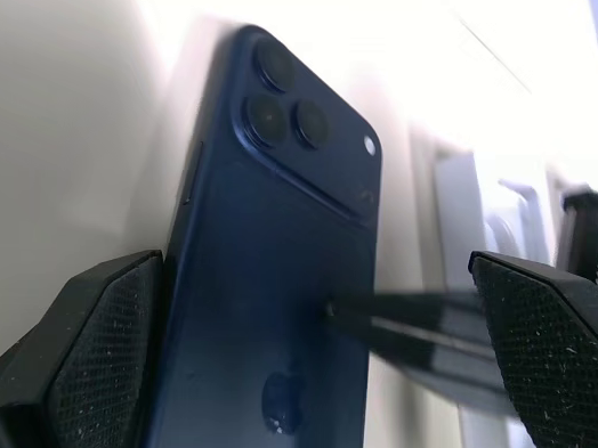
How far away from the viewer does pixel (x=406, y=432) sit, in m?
0.17 m.
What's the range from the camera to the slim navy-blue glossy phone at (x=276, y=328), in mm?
117 mm.
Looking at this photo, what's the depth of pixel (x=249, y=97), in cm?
12 cm.
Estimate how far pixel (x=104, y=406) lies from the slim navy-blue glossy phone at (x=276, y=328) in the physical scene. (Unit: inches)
2 in.
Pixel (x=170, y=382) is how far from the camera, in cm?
9 cm.
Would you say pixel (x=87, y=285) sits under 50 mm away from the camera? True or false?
False.
